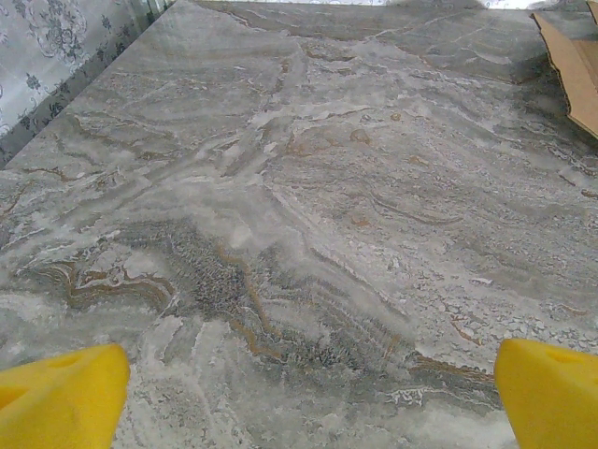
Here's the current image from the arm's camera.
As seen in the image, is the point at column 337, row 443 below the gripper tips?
Yes.

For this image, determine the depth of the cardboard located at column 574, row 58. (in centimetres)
28.1 cm.

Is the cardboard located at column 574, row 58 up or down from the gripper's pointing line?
Up.

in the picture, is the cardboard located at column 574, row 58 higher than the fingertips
Yes.

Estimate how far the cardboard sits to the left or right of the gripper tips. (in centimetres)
20.6 cm right.

